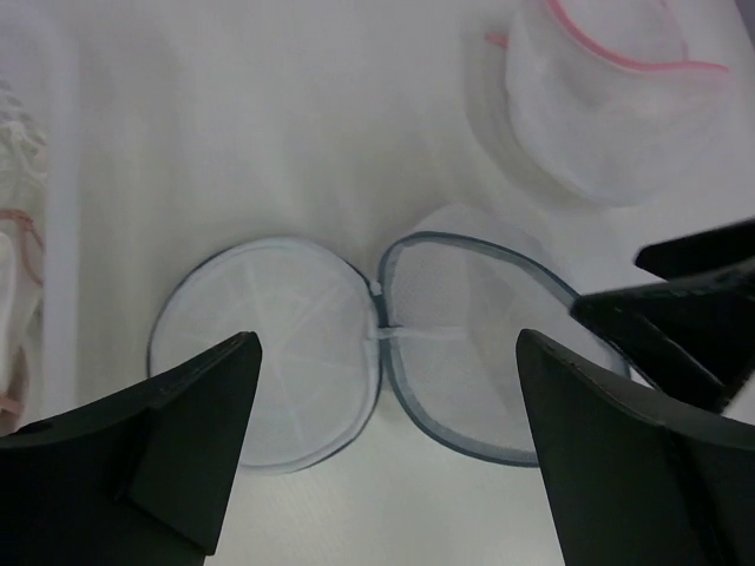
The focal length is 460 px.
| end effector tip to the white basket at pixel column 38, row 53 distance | 13 inches |
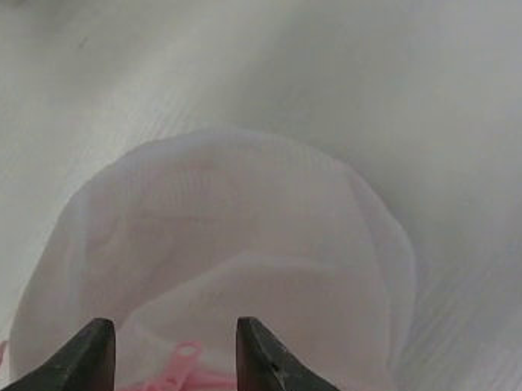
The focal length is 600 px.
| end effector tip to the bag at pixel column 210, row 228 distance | 7 inches |
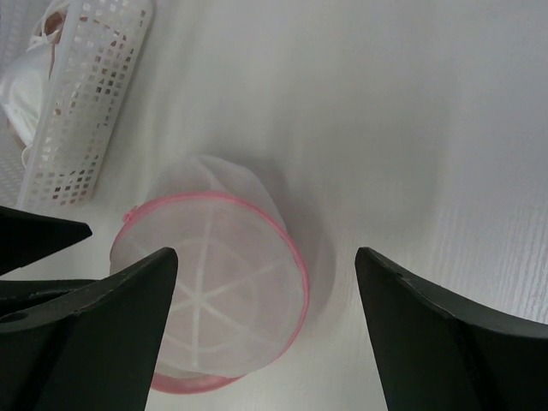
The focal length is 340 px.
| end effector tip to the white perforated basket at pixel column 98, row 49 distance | 13 inches |
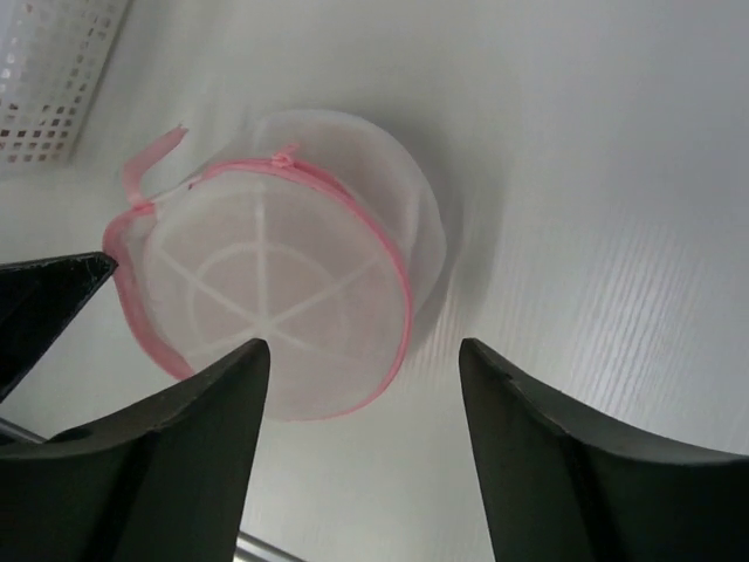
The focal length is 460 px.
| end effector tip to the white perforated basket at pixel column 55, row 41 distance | 13 inches |
